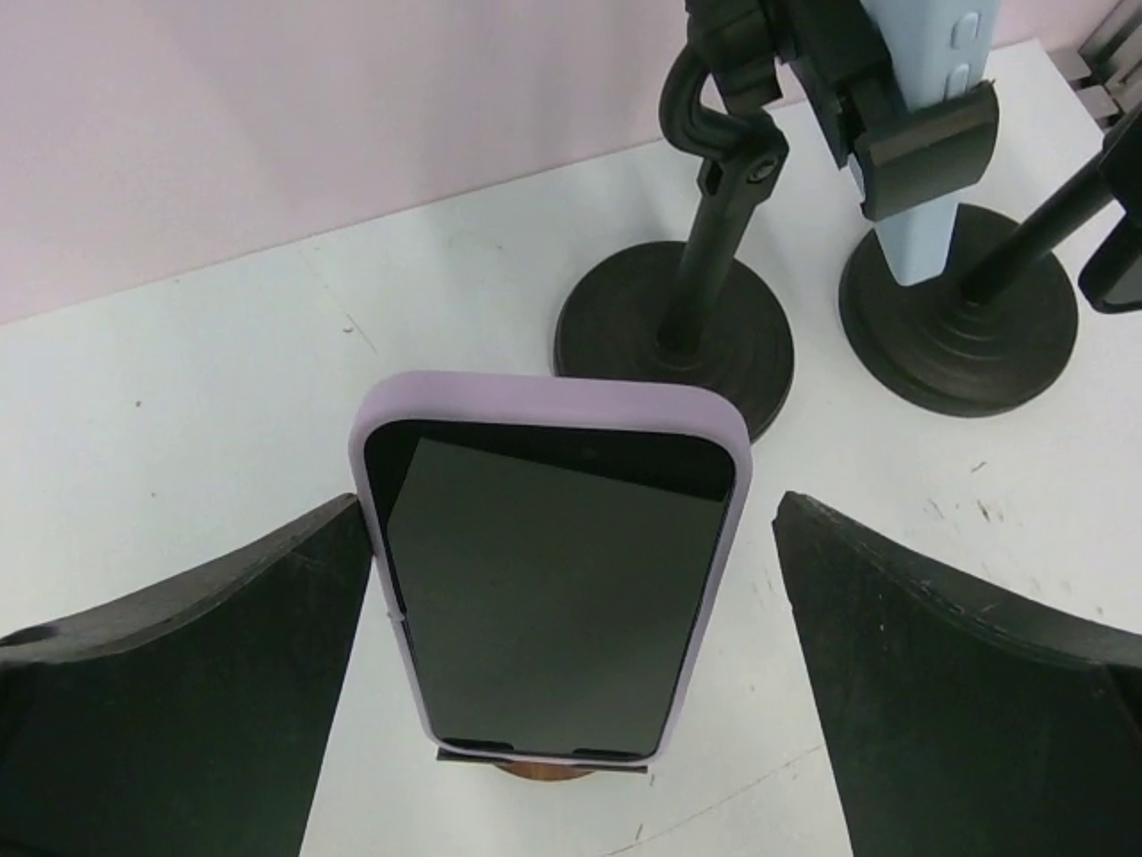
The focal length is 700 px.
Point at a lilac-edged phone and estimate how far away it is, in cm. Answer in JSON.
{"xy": [554, 516], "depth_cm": 14.3}
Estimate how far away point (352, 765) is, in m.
0.280
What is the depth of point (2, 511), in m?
0.307
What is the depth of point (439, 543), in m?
0.150
